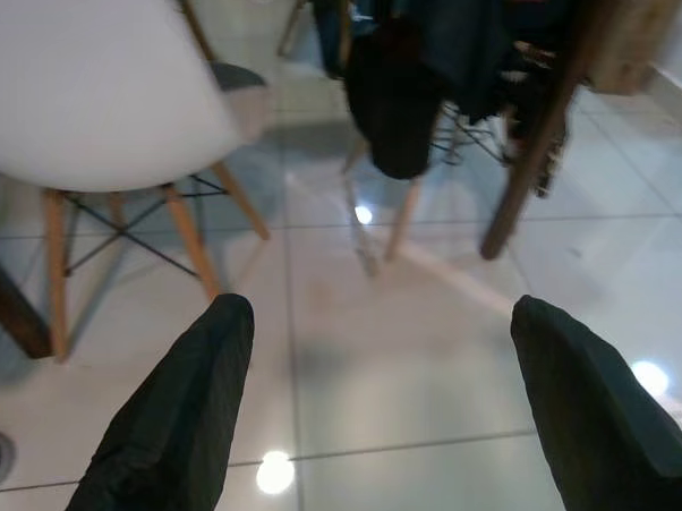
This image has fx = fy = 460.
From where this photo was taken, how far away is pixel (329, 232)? 111.6 cm
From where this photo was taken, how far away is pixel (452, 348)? 91.6 cm
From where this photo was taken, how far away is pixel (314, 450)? 78.3 cm
